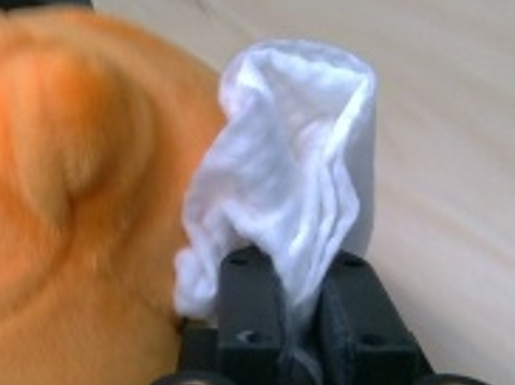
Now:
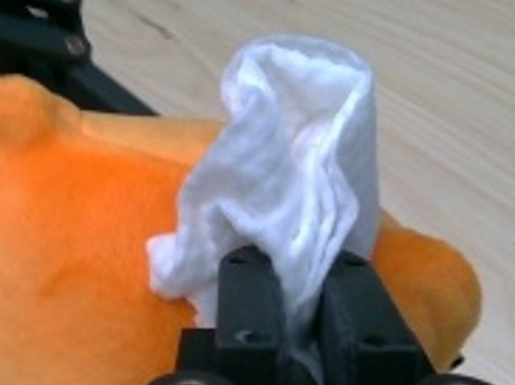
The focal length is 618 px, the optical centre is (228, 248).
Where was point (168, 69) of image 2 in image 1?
[206, 37]
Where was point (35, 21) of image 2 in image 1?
moved
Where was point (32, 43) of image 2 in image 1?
hidden
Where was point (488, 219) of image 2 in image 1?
out of view
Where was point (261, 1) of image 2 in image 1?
out of view
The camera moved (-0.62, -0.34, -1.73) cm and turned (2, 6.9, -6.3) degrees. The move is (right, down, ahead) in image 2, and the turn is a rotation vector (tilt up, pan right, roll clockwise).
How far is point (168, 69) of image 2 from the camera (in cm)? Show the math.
In image 1: (206, 37)
Lens distortion: small
Without the rotation = (206, 37) rotated by (-2, -6.9, 6.3) degrees = (154, 54)
Shift in y = 54 - 69 = -15 px
Pixels from centre = 54 - 248 = -194 px
Depth = (focal length * move down - pixels from centre * move ahead) / shift = (618 * (-0.34) - (-194) * (-1.73)) / (-15) = (-210.12 - 335.62) / (-15) = -545.74 / (-15) = 36.4 cm
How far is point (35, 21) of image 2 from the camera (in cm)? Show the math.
In image 1: it moved, so can't triangulate
Estimated depth ~ 18.7 cm
